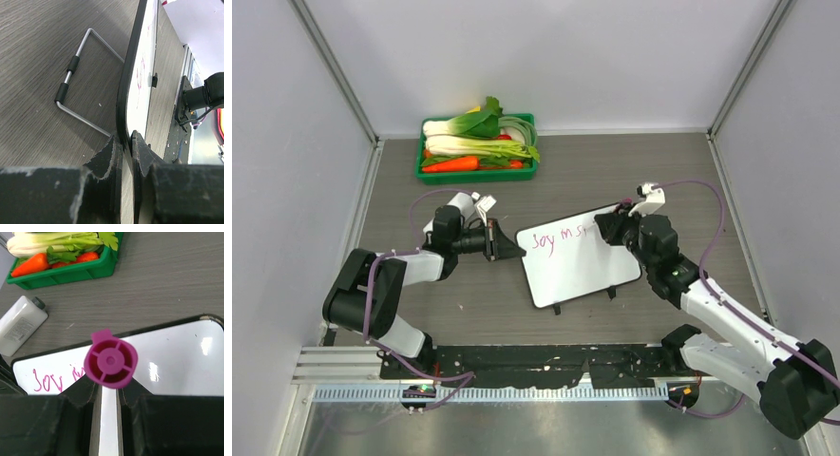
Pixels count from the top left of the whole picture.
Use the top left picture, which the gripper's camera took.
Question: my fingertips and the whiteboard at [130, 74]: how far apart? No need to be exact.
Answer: My estimate: 6 cm.

